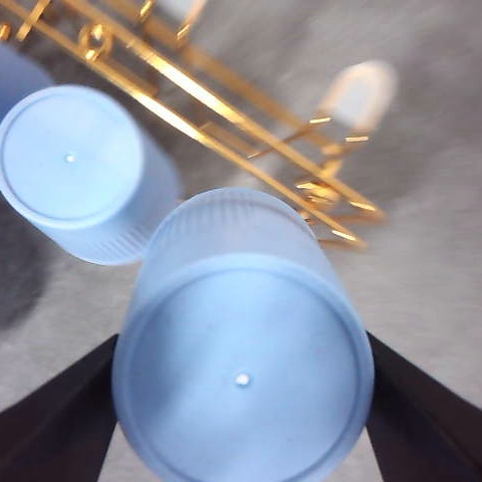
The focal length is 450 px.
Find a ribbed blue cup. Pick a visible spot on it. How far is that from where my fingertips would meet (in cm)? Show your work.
Where the fingertips would meet: pixel (241, 348), depth: about 12.3 cm
Ribbed blue cup: pixel (242, 376), depth: about 9.5 cm
Ahead = object depth - fingertip depth = 9.5 - 12.3 = -2.8 cm
Right of the fingertips: about 0.0 cm
Down from the fingertips: about -0.1 cm
Straight-line distance = sqrt(ahead^2 + right^2 + down^2) = sqrt((-2.8)^2 + 0.0^2 + (-0.1)^2) = 2.8 cm
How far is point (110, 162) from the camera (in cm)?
17.5
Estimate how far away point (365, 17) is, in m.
0.31
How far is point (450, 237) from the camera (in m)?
0.33
